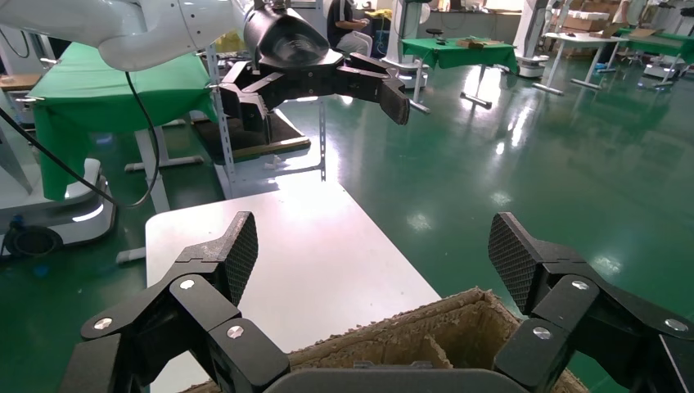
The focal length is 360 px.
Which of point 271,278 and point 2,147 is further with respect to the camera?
point 2,147

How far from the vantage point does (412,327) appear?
41.3 cm

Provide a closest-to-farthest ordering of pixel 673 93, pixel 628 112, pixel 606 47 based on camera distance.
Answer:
pixel 628 112 < pixel 673 93 < pixel 606 47

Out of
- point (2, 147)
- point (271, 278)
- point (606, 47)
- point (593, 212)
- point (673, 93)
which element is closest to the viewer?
point (271, 278)

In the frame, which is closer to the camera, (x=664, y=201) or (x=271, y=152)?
(x=271, y=152)

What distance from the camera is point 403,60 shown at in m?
4.304

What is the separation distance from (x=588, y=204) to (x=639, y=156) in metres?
1.199

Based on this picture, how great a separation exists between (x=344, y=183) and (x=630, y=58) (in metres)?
6.581

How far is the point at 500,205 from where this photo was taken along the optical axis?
2.374 metres

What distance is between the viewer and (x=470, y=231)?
83.27 inches

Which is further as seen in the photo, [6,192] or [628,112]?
[628,112]

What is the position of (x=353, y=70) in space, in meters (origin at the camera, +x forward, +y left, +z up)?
(0.310, -0.003, 0.114)

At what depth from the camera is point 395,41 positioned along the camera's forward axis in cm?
433.6

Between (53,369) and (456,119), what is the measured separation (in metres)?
3.573

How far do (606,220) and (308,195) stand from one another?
214.9cm

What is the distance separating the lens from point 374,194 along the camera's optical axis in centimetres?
243.0

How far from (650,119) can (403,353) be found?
193.38 inches

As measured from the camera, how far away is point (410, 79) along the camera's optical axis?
169.68 inches

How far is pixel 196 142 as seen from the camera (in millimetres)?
2797

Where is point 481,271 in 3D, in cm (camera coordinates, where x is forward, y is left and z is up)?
(183.9, -68.1, -36.4)

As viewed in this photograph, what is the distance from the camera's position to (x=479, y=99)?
4204 millimetres

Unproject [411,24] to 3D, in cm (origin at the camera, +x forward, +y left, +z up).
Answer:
(425.5, -73.7, 210.7)

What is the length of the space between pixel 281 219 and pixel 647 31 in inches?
270.37
